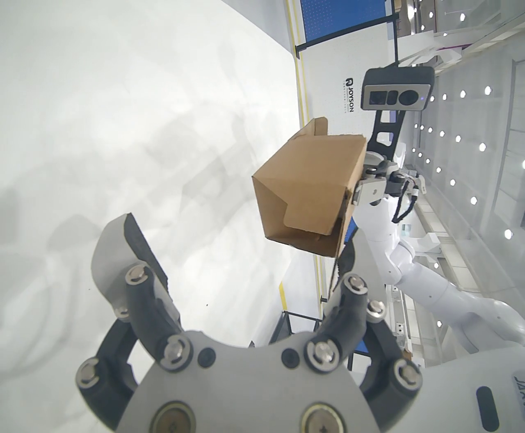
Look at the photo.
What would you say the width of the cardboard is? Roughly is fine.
3 inches

